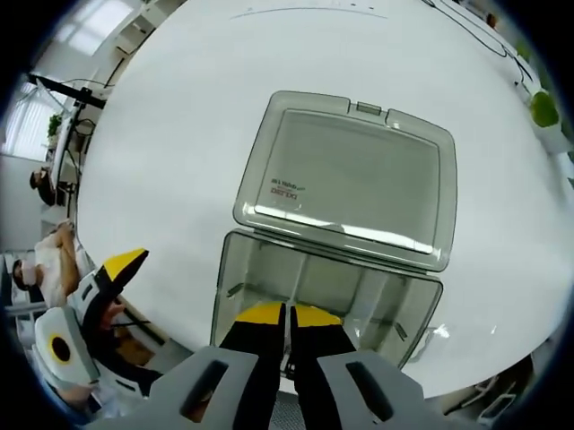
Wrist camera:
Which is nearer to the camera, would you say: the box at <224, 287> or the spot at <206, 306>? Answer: The box at <224, 287>
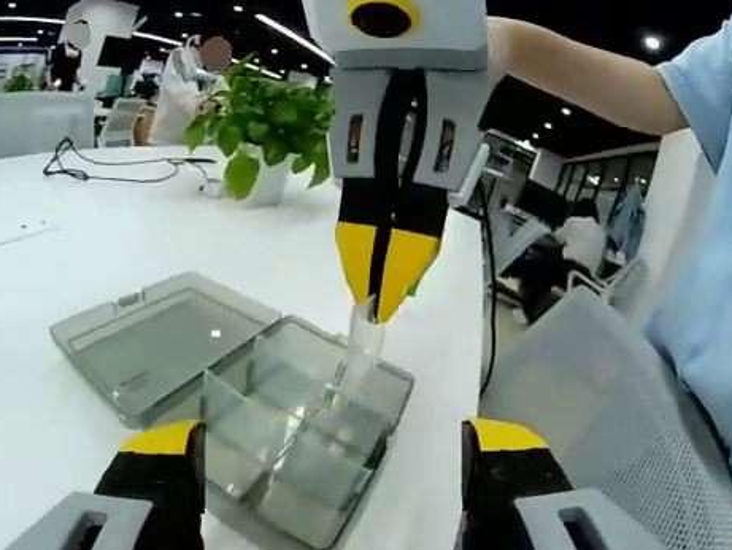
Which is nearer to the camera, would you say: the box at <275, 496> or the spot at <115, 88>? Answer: The box at <275, 496>
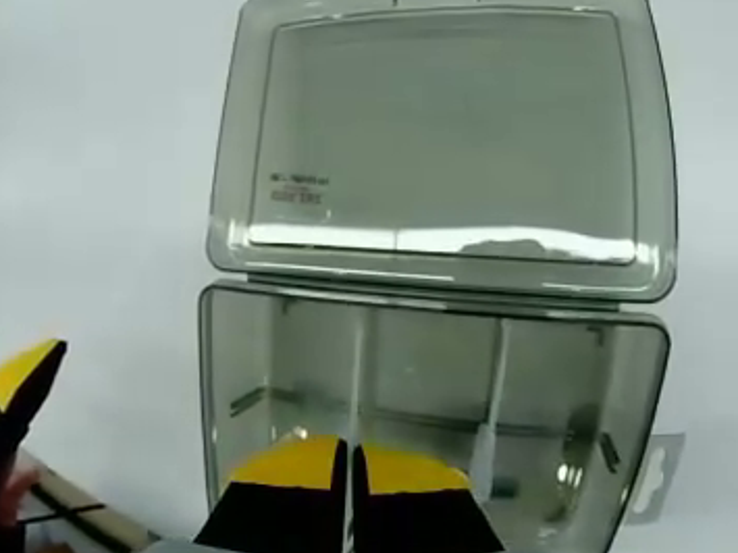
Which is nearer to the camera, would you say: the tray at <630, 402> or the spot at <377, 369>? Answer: The tray at <630, 402>
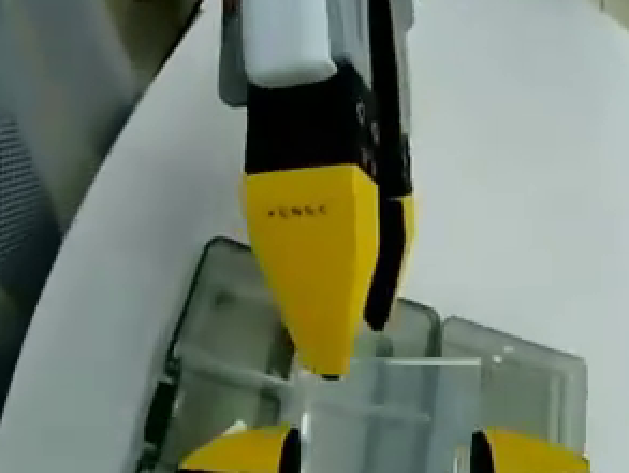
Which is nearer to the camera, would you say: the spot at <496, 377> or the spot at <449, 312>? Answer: The spot at <496, 377>
